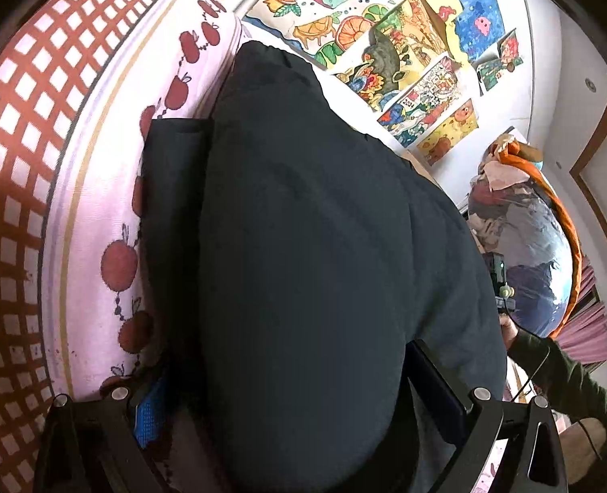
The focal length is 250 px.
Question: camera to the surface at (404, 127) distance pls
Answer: about 31.7 in

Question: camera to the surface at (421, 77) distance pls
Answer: about 23.7 in

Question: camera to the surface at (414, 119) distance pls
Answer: about 30.6 in

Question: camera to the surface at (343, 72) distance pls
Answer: about 20.9 in

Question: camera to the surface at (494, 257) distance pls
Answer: about 13.7 in

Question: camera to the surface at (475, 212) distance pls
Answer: about 28.6 in

